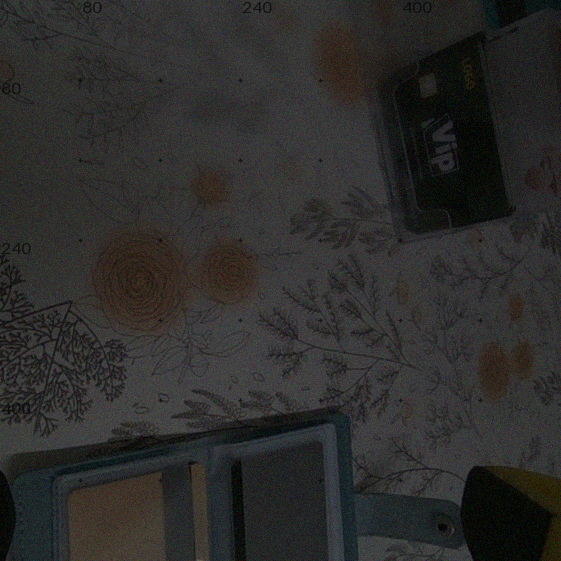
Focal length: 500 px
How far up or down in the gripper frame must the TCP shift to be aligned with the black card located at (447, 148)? 3.3 cm up
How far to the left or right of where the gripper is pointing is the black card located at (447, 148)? 11.6 cm right
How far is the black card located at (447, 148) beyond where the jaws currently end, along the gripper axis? 20.8 cm
